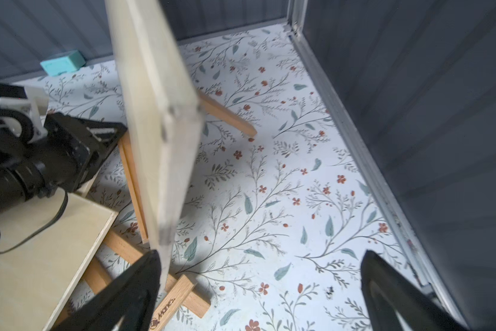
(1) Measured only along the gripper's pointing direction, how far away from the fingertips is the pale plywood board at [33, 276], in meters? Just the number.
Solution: 0.092
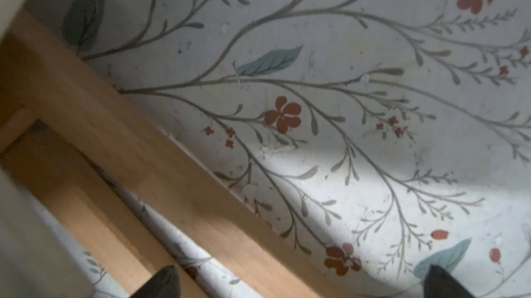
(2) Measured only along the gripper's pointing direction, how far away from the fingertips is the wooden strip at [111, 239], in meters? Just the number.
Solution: 0.022
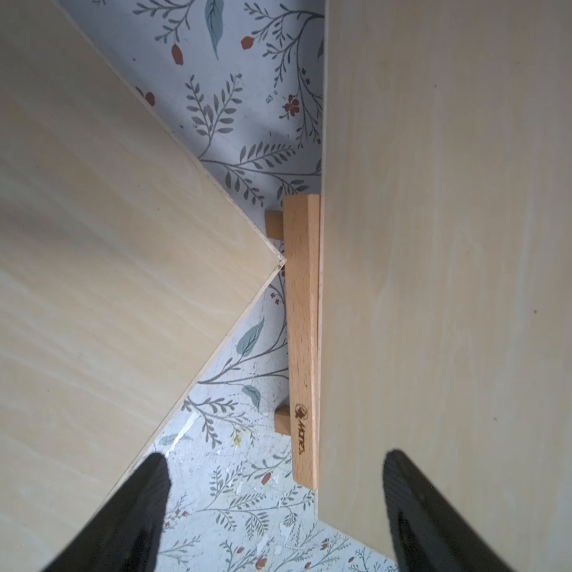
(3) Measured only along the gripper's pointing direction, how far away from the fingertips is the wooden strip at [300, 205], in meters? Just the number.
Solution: 0.124
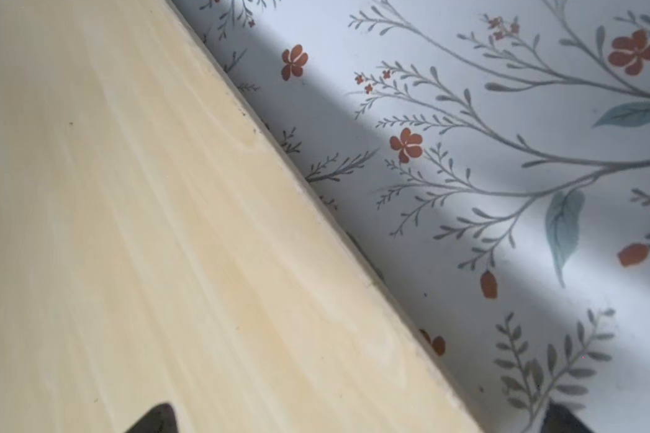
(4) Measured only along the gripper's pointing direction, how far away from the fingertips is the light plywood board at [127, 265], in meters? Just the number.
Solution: 0.100
